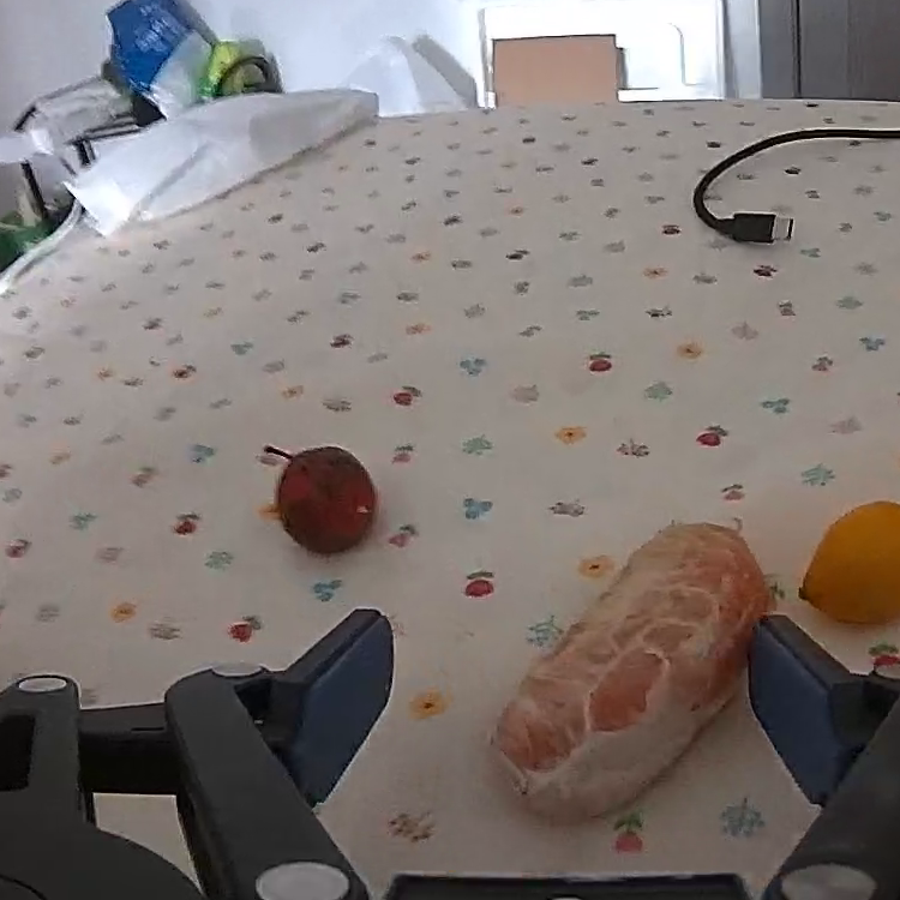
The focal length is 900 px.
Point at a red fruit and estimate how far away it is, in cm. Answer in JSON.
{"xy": [325, 491], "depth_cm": 20.4}
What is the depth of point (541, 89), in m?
1.614
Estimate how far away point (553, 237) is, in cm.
32.9
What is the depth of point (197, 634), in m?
0.194
